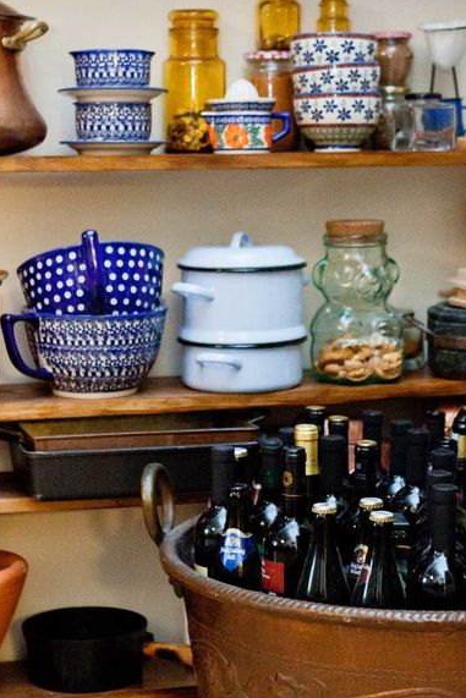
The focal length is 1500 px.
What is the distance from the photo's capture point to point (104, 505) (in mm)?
2569

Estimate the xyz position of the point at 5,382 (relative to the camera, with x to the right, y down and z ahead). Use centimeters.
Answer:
(-42, 6, 278)

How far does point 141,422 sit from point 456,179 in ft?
2.66

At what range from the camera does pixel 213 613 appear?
2.18m

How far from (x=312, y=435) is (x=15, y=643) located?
0.86 meters

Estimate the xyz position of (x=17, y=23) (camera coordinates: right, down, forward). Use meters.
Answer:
(-0.36, -0.55, 2.50)

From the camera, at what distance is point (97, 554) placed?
289cm

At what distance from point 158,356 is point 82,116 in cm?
53

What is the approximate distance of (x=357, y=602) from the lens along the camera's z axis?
6.94ft

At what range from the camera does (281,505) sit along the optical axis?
88.2 inches

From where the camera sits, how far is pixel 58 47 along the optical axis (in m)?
2.73

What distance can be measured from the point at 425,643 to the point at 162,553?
0.46 m

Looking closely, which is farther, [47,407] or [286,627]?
[47,407]

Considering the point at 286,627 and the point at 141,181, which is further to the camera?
the point at 141,181

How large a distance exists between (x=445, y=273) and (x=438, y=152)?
405 millimetres

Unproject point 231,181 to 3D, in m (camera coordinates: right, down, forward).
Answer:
(0.00, -0.32, 2.84)

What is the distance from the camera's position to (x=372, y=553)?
2.11 m

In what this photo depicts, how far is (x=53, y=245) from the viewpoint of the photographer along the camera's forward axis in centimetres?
279

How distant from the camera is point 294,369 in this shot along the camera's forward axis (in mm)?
2644

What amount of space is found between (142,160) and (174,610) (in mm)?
927

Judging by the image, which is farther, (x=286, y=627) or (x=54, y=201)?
(x=54, y=201)
